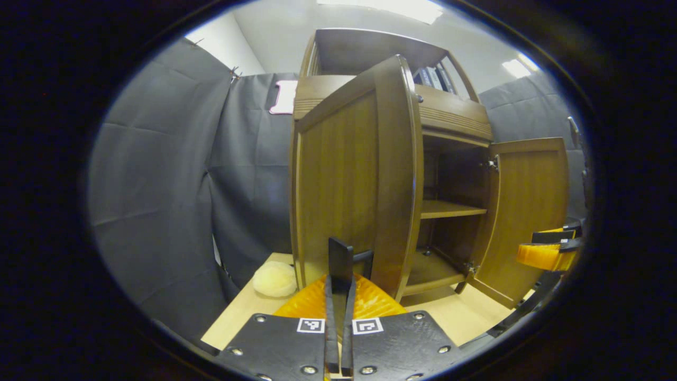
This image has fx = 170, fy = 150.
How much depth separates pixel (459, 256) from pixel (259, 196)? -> 31.9 cm.
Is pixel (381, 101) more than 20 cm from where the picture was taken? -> No.
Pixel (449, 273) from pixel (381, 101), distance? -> 67.9 cm.
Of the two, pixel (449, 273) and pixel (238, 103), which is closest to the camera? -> Pixel (449, 273).
